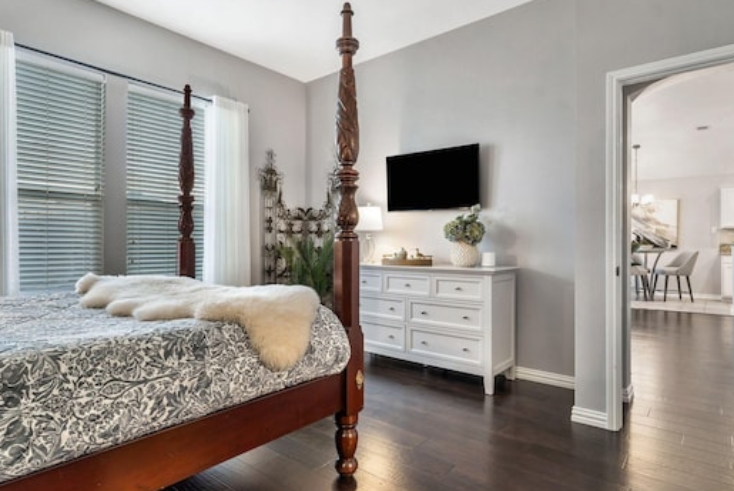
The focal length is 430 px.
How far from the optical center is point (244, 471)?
193 centimetres

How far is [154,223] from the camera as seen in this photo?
3.73 m

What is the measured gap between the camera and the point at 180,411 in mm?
1278

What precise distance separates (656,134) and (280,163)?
5.63m

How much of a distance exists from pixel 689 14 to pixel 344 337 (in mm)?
2386

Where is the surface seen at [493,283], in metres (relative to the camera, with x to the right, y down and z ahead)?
(0.90, 0.27, 3.11)

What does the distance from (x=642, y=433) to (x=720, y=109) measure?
5.09 m

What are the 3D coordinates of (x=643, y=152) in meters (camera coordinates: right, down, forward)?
(4.70, -1.57, 7.61)

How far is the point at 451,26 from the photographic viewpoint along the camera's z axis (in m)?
3.83

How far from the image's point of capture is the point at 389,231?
429 centimetres

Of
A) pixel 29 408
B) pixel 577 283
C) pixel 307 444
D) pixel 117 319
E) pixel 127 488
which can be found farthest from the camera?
pixel 577 283

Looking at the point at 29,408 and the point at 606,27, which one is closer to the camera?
the point at 29,408

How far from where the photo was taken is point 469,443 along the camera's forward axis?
7.34 feet

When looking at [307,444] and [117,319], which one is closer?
[117,319]

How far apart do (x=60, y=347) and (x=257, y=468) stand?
1183mm

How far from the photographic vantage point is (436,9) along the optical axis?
3.56 metres

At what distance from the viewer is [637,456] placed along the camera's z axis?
2.11m

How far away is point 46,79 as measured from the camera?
312 centimetres

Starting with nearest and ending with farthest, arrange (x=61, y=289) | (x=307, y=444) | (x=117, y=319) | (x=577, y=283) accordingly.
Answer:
(x=117, y=319) < (x=307, y=444) < (x=577, y=283) < (x=61, y=289)

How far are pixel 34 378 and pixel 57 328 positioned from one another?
1.56 feet

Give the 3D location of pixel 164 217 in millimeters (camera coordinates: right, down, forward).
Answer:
(-1790, -239, 3804)

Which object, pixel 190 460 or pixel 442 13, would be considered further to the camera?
pixel 442 13

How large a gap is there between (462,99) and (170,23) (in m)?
2.56
